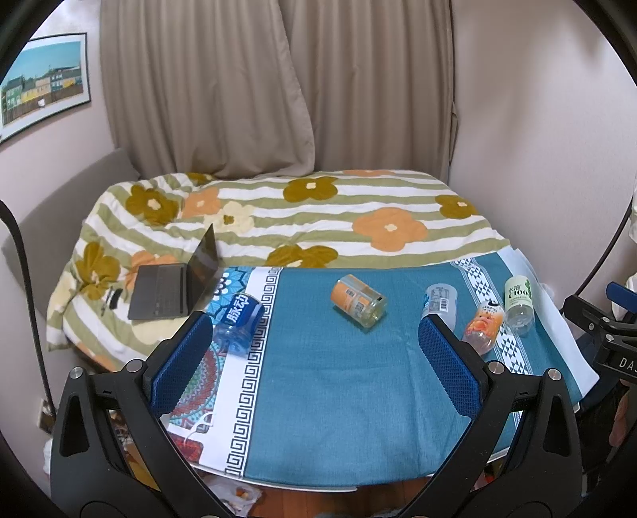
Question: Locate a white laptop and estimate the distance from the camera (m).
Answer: There isn't a white laptop in this view.

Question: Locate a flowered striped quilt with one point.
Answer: (299,215)

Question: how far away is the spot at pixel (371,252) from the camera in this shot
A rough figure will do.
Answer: It's 0.82 meters away.

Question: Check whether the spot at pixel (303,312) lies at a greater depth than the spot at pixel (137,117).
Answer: No

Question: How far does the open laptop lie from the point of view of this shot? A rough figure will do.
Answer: 0.73 meters from the camera.

